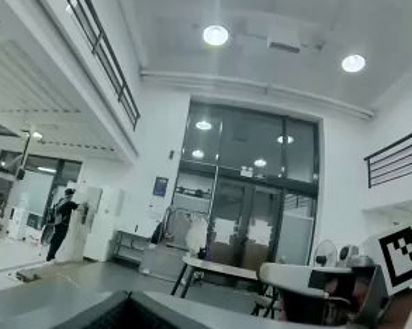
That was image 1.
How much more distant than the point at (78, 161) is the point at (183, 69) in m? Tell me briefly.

0.7 m behind.

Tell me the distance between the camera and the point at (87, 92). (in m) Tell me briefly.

About 2.3 m.

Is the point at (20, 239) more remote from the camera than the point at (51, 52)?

Yep.

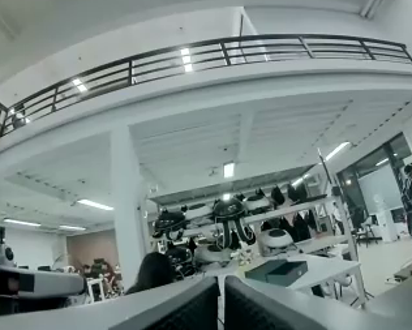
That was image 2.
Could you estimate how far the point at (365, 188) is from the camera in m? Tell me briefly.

Roughly 4.6 m.

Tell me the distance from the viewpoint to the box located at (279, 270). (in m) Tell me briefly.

The box located at (279, 270) sits about 0.9 m away.

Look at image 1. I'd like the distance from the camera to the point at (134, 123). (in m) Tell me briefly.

About 4.9 m.

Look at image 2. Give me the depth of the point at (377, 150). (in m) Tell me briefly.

Somewhere near 4.2 m.

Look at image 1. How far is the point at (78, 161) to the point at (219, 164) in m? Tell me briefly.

Estimated: 3.6 m.

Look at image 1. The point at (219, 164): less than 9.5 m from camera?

Yep.

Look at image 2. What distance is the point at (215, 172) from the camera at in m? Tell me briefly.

It's roughly 4.3 m from the lens.

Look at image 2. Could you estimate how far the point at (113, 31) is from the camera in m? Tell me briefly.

It's 3.4 m away.

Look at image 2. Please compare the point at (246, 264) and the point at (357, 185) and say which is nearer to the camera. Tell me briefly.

The point at (246, 264) sits closer.

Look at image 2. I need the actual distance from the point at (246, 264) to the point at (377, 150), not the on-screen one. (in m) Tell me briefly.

It's about 5.4 m.

